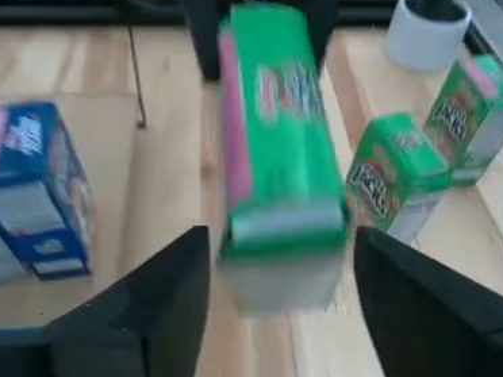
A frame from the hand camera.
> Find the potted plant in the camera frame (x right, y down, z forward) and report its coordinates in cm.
(26.0, -21.1, 60.1)
